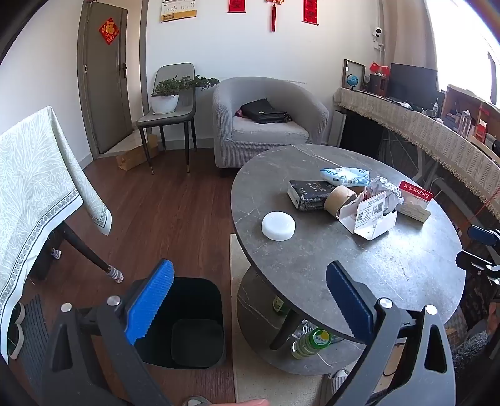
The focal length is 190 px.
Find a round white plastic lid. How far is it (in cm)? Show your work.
Position in the image: (278, 224)
Opposite edges: (261, 226), (295, 226)
Span in pixels = 295 - 261 = 34 px
True span ~ 4.0 cm
Depth = focal length * true span / span in pixels = 190 * 4.0 / 34 = 22.4 cm
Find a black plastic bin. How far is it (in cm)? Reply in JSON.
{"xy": [184, 337], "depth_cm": 51.5}
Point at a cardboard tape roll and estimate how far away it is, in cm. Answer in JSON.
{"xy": [342, 195], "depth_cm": 22.3}
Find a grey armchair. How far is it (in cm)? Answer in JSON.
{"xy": [240, 138], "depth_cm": 107.7}
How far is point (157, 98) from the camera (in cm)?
108.5
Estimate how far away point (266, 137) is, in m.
1.082
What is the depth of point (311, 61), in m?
1.248
